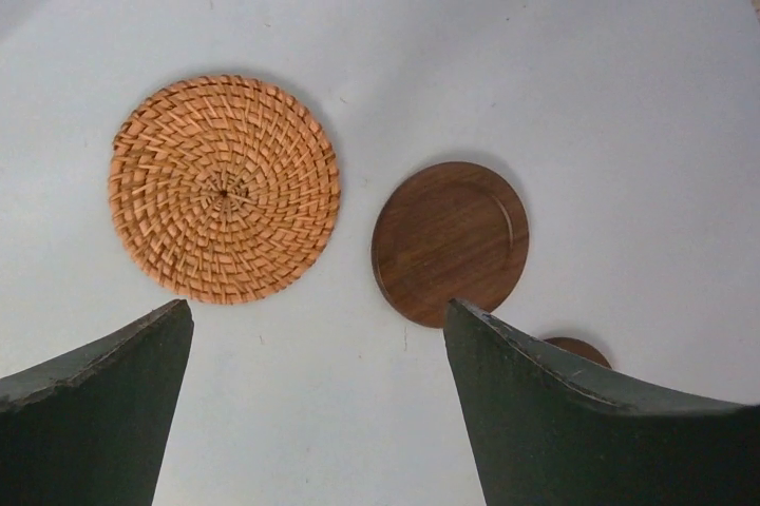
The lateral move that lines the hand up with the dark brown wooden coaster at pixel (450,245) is 7.0 cm right.
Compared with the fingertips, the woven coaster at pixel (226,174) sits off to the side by 4.2 cm left.
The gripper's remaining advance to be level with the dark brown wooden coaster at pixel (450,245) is 7.5 cm.
